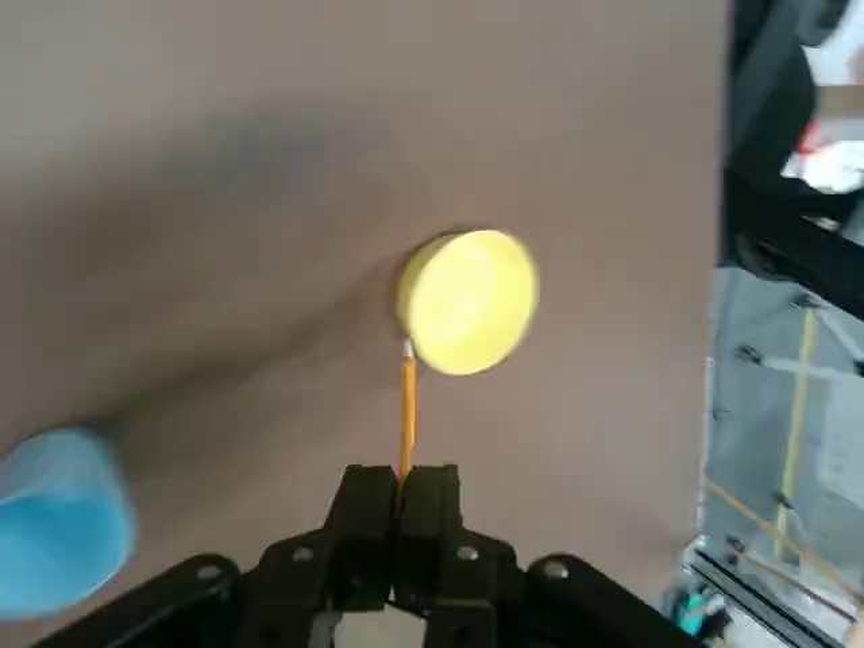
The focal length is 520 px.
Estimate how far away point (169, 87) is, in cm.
30.2
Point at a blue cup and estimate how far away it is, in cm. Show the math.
Pixel: (68, 519)
Endpoints: (68, 428), (68, 605)
Size in the image = 605 - 428 = 177 px
Real size ≈ 10.2 cm
Depth = focal length · real size / size in the image = 520 · 10.2 / 177 = 30.0 cm
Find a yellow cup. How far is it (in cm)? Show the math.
Pixel: (466, 304)
Endpoints: (405, 330), (534, 268)
Size in the image = √((534 - 405)² + (330 - 268)²) = 143 px
Real size ≈ 12.0 cm
Depth = focal length · real size / size in the image = 520 · 12.0 / 143 = 43.6 cm
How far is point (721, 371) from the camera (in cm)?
211.9
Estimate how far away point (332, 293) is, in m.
0.397
